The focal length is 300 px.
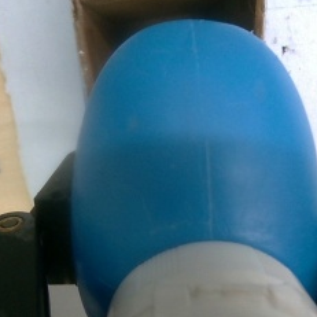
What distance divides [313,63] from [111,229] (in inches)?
12.96

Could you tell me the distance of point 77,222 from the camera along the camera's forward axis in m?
0.072

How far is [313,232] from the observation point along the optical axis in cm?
7.0

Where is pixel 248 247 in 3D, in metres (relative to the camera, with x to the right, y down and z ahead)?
(0.018, 0.018, 0.061)

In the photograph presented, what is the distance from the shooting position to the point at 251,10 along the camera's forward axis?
6.28 inches

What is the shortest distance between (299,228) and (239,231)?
0.64 inches

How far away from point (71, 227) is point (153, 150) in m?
0.030

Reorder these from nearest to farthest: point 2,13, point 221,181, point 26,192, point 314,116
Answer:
point 221,181, point 2,13, point 314,116, point 26,192

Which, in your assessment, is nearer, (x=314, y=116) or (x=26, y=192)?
(x=314, y=116)

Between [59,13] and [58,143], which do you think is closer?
[59,13]

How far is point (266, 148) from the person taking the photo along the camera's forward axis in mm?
68

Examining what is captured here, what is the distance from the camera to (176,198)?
63 mm

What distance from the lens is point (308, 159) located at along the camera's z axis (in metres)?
0.073

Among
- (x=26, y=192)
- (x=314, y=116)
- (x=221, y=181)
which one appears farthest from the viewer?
(x=26, y=192)

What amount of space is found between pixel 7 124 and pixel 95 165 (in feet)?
1.055

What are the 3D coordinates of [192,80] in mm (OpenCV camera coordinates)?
(8, -19, 71)

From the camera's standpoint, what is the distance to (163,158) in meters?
0.066

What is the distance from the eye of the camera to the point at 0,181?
37.0 centimetres

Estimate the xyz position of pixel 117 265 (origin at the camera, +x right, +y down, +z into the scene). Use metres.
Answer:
(-0.009, 0.023, 0.064)

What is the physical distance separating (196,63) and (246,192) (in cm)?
3.3

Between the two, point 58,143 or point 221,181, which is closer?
point 221,181

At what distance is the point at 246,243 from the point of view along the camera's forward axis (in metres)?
0.062

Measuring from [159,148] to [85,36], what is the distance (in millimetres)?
120
